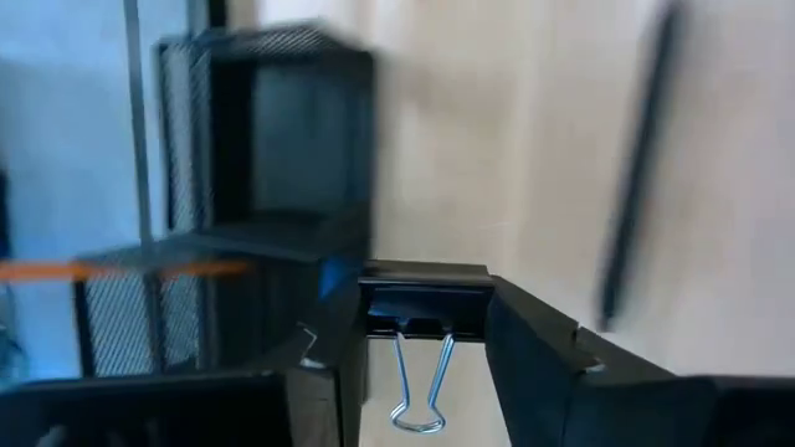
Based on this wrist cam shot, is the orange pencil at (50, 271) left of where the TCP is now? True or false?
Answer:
true
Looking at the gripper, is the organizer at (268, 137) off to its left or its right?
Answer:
With the gripper as reference, the organizer at (268, 137) sits to the left.
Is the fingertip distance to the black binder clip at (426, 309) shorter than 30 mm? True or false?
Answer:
true
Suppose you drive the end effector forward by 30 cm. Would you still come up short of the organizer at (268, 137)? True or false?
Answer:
false
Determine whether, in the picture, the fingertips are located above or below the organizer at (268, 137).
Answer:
The fingertips appear below the organizer at (268, 137) in the picture.
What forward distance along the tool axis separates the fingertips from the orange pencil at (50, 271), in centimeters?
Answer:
Depth-wise, along the approach, the orange pencil at (50, 271) lies in front of the fingers by 5.0 cm.
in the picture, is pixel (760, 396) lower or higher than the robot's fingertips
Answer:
In the picture, pixel (760, 396) appears lower than the robot's fingertips.
